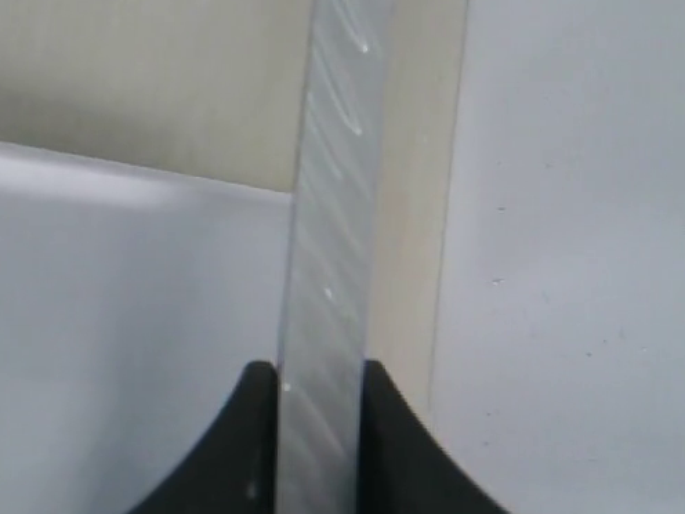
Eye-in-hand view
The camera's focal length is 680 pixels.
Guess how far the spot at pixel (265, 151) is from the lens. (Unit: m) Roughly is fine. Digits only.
0.39
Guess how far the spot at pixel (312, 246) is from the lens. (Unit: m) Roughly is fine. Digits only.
0.09
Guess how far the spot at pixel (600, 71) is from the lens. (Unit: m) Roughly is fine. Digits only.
0.47
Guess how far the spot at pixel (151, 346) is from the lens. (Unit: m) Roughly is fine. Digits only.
0.33
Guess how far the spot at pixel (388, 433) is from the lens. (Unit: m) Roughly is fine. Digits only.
0.09
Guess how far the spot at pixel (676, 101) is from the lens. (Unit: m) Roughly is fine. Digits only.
0.43
